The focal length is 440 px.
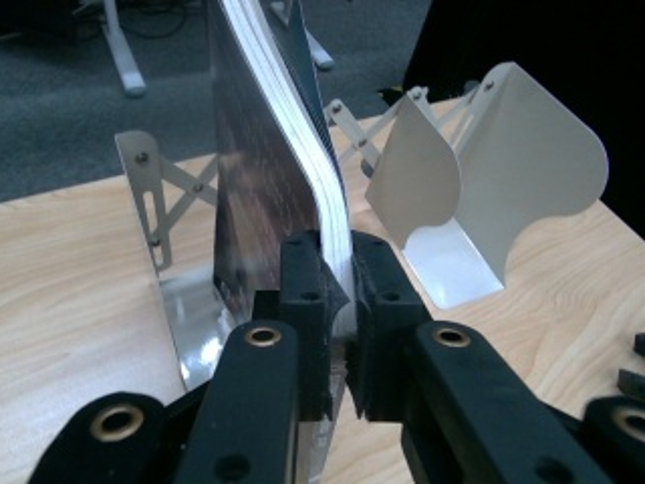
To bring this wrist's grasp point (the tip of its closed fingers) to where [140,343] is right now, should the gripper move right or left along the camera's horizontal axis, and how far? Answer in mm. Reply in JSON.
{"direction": "left", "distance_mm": 152}

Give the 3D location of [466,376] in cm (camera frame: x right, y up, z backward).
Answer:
(2.0, -1.9, -6.3)

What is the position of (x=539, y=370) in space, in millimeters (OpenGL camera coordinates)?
(198, -118, -418)

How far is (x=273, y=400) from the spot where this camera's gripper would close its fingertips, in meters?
0.059

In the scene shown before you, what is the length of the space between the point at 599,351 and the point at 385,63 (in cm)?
169.4

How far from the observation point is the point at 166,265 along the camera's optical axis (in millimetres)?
378

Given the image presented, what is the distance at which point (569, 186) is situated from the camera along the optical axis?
374 mm

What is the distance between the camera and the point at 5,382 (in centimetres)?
30.9

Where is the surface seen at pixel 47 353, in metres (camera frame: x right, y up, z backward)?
(-0.218, -0.089, -0.327)

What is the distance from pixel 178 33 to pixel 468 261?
1.673 metres

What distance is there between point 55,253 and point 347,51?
1759mm

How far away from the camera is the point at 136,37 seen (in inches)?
64.46

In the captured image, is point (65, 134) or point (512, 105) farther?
point (65, 134)

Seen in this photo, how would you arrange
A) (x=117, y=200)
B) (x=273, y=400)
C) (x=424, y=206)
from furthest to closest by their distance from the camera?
(x=117, y=200), (x=424, y=206), (x=273, y=400)

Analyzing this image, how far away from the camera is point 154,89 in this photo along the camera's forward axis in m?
1.477

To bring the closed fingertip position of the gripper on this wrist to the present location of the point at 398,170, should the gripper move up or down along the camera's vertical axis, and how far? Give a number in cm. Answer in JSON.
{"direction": "up", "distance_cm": 7.2}

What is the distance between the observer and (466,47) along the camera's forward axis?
4.410ft

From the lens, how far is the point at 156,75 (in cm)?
152.8

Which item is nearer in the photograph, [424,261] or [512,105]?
[512,105]

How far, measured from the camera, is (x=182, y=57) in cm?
162.4

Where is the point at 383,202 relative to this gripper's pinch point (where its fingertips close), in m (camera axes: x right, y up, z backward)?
(0.059, 0.046, -0.332)

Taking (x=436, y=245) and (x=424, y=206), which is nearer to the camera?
(x=424, y=206)

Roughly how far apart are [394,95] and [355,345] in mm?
1738

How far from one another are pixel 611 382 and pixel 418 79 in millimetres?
1277

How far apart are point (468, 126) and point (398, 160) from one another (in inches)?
3.61

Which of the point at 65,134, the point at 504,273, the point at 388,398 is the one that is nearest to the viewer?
the point at 388,398

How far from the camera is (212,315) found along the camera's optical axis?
376mm
